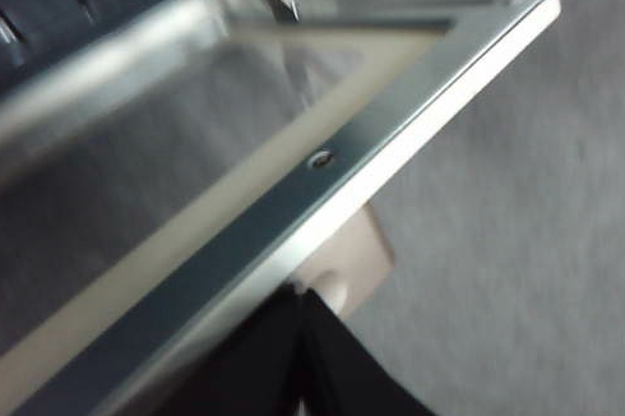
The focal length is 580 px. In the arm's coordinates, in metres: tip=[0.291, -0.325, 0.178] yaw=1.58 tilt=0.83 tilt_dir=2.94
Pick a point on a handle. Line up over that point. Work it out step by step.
Handle: pixel (359, 260)
Where the gripper would land: (227, 379)
Offset right in the picture ≈ 0.017 m
Offset up in the picture ≈ 0.014 m
Picture right, in the arm's axes = (cos(yaw), sin(yaw)) = (cos(1.58), sin(1.58)) = (-0.009, 1.000)
Picture up, in the arm's axes = (-sin(yaw), cos(yaw)) = (-1.000, -0.009)
Move = offset right × picture right + offset up × picture up = 0.017 × (-0.009, 1.000) + 0.014 × (-1.000, -0.009) = (-0.014, 0.017) m
Goal = tip + move = (0.291, -0.325) + (-0.014, 0.017) = (0.277, -0.308) m
Distance to move = √((-0.014)² + 0.017²) = 0.022 m
Lined up before the move (within 0.02 m)? 0.022 ≥ 0.02, so no
